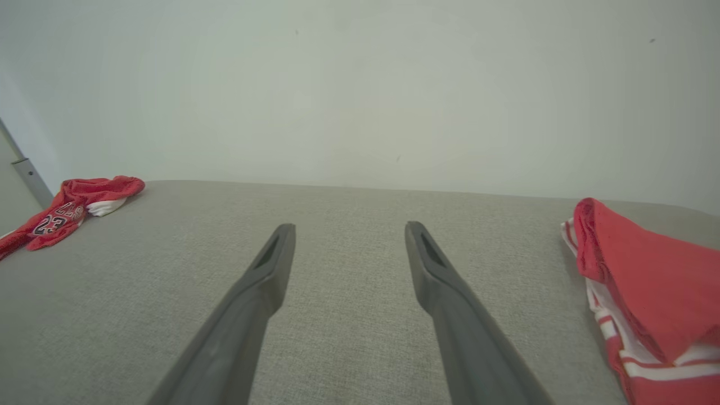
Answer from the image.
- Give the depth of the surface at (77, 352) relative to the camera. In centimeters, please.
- Estimated at 21.8 cm.
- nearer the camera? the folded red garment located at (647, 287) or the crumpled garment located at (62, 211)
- The folded red garment.
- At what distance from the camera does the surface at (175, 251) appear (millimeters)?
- It's roughly 317 mm from the lens.
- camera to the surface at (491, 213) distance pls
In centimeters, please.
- Roughly 34.8 cm.
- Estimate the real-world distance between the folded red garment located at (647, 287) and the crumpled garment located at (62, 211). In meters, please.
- Close to 0.697 m.
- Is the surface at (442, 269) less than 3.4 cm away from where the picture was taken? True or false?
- False.
